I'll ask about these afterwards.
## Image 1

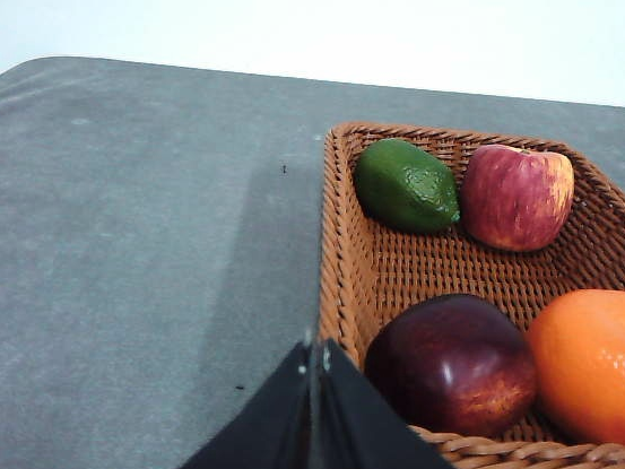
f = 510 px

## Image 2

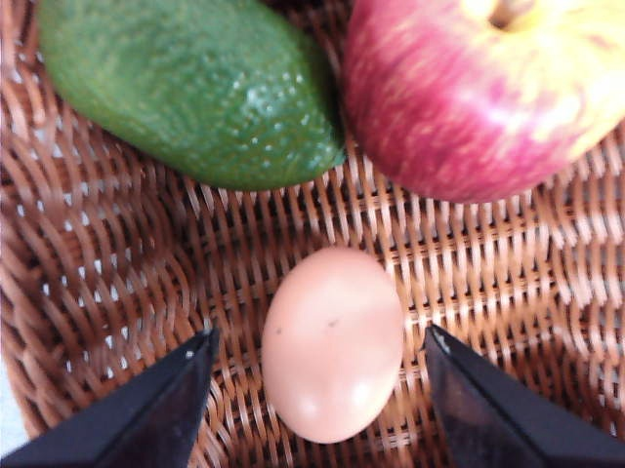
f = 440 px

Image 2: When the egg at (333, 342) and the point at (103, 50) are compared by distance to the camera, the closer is the point at (103, 50).
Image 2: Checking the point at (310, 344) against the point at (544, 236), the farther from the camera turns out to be the point at (544, 236).
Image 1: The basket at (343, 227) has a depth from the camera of 27 cm.
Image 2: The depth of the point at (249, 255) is 16 cm.
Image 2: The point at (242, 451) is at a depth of 17 cm.
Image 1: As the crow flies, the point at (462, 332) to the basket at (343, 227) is 9 cm.
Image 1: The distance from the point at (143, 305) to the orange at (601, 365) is 24 cm.
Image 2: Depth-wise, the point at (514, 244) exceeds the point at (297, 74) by 5 cm.
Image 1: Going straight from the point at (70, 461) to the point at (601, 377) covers 22 cm.
